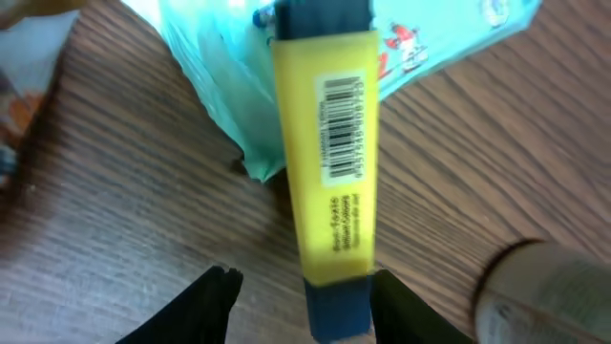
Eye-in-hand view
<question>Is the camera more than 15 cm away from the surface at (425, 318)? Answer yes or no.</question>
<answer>no</answer>
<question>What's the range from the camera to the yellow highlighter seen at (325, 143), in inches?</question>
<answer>Estimated at 2.9 in.</answer>
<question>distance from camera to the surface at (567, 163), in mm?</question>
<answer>Maybe 154 mm.</answer>
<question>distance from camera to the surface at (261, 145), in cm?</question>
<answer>Roughly 9.6 cm from the viewpoint.</answer>
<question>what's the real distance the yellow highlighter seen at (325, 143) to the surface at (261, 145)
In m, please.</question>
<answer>roughly 0.029 m</answer>
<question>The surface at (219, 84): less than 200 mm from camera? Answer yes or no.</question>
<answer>yes</answer>
